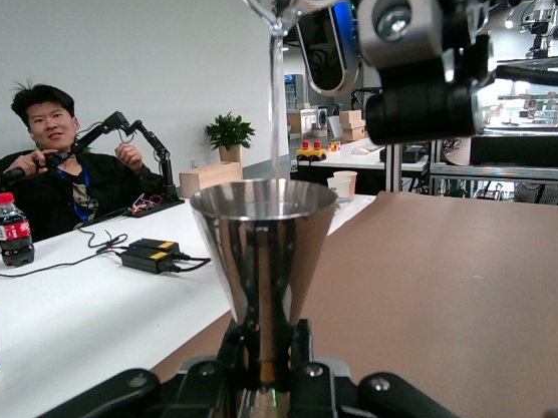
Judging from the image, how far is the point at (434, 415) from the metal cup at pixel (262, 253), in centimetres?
Just about 6.0cm.
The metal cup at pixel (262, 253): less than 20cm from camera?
yes
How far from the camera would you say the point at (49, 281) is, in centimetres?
Looks like 78.6cm.
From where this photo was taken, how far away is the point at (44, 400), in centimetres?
It's 45.6cm away.
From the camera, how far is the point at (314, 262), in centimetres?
Roughly 11.7cm.
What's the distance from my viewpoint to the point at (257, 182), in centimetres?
About 14.1cm.
